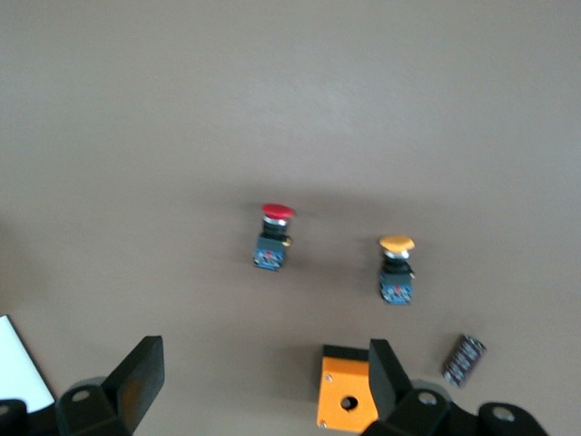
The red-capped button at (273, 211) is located 0.266 m from the end effector's fingertips.
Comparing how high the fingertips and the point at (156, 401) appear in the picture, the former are higher.
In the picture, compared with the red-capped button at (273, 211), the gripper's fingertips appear lower.
